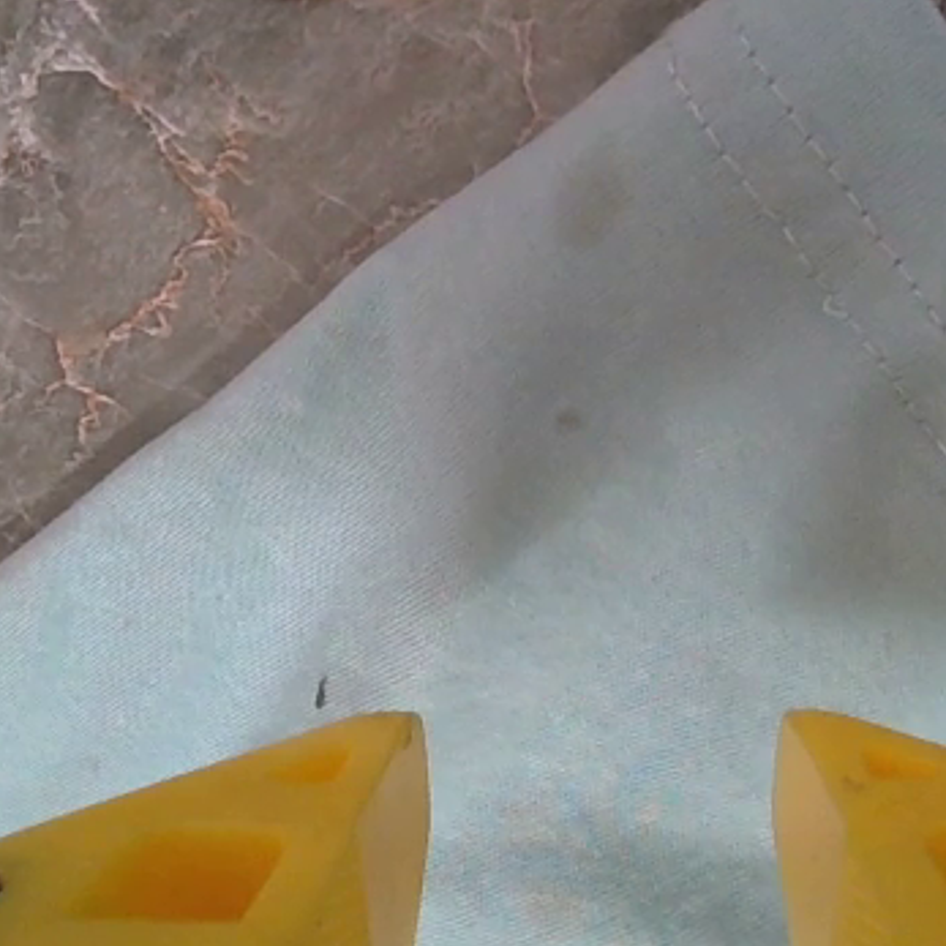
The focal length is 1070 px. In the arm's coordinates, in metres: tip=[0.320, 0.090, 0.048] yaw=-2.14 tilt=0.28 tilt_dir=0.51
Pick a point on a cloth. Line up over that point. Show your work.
Cloth: at (753, 410)
Going straight down, the gripper lands at: (657, 609)
Offset right in the picture ~ 0.009 m
Offset up in the picture ~ 0.023 m
Picture right, in the arm's axes = (cos(yaw), sin(yaw)) = (cos(-2.14), sin(-2.14)) = (-0.539, -0.842)
Picture up, in the arm's axes = (-sin(yaw), cos(yaw)) = (0.842, -0.539)
Move = offset right * picture right + offset up * picture up = 0.009 * (-0.539, -0.842) + 0.023 * (0.842, -0.539) = (0.015, -0.020) m
New position = tip + move = (0.320, 0.090) + (0.015, -0.020) = (0.335, 0.070) m
Length of the move = sqrt(0.015**2 + (-0.020)**2) = 0.025 m
Lined up already (within 0.02 m)? 0.025 >= 0.02, so no
